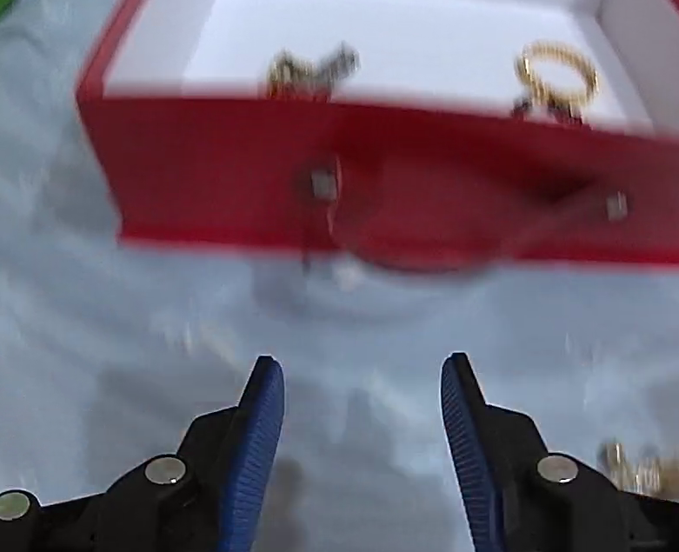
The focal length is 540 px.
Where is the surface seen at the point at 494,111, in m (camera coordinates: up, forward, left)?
(0.057, 0.175, -0.054)

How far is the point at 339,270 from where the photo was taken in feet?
0.799

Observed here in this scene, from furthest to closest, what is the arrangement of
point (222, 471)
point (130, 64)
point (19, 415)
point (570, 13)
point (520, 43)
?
point (570, 13) > point (520, 43) > point (130, 64) > point (19, 415) > point (222, 471)

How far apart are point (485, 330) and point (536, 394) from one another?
0.120 feet

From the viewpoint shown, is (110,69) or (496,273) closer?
(110,69)

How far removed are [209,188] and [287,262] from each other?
0.052 m

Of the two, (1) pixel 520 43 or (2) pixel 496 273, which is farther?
(1) pixel 520 43

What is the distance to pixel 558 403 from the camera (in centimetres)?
21.0

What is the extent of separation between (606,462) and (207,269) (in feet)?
0.634

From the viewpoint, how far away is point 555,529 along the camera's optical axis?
0.070 m

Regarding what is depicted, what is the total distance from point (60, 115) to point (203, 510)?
0.977 feet

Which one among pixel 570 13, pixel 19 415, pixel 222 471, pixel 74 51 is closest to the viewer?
pixel 222 471

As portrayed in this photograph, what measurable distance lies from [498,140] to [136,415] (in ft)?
0.571

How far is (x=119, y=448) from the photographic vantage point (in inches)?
7.36

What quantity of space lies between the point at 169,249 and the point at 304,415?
0.102m

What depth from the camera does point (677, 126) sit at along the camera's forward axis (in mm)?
286

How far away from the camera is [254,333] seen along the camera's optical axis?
222 millimetres

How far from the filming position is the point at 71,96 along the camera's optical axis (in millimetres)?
299

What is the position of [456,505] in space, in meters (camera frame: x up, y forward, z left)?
(-0.086, 0.184, -0.043)

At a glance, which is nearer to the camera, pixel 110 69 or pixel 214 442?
pixel 214 442

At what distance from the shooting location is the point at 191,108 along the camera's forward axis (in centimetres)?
17.7

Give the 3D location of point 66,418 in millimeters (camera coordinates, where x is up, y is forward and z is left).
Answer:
(-59, 191, 110)

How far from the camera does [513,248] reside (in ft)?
0.806
